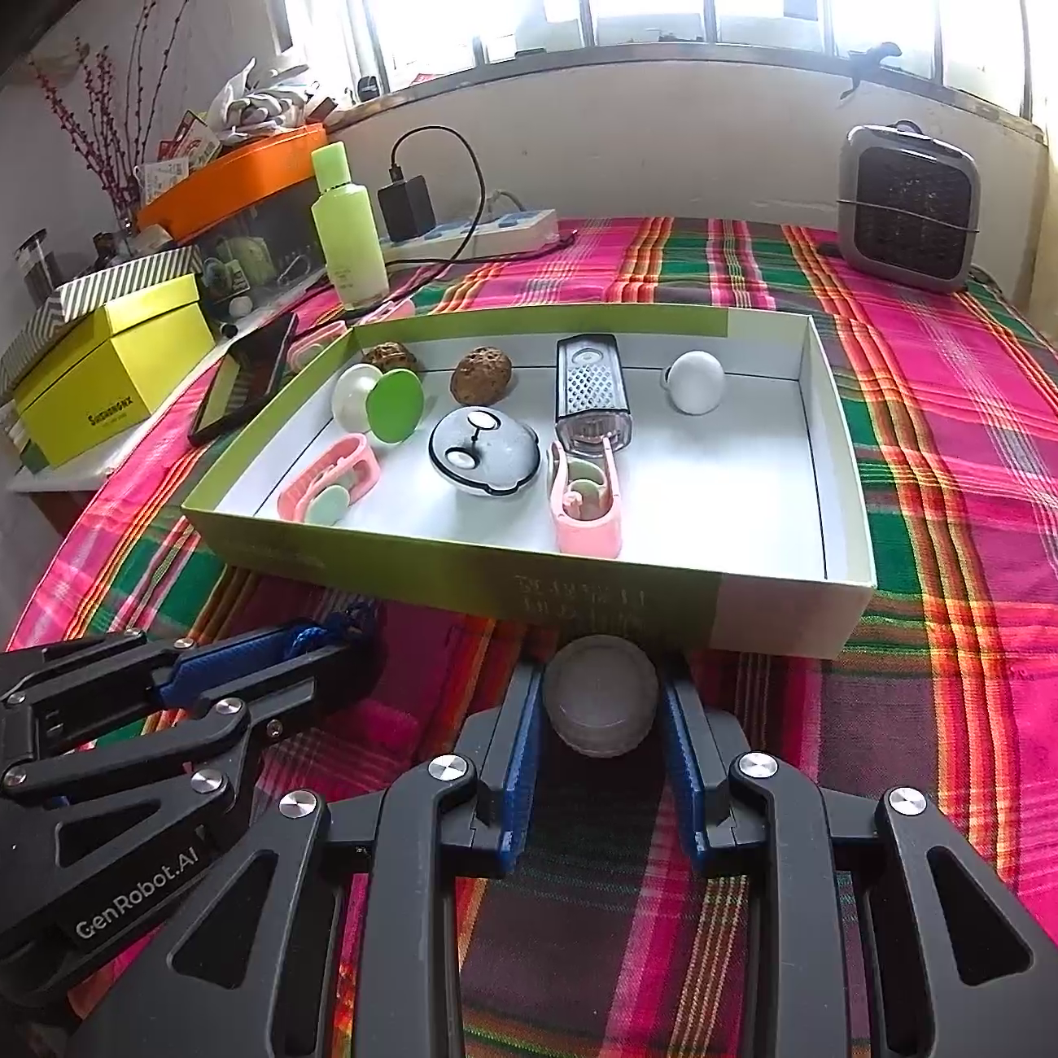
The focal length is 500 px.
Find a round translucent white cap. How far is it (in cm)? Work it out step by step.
Pixel: (600, 697)
Opposite edges: (601, 635), (601, 758)
Size in the image = 758 − 635 = 123 px
True size ≈ 3.0 cm
Depth = focal length × true size ÷ size in the image = 500 × 3.0 ÷ 123 = 12.2 cm
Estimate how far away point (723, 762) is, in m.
0.080
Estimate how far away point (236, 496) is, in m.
0.180
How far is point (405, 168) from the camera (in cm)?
49.0
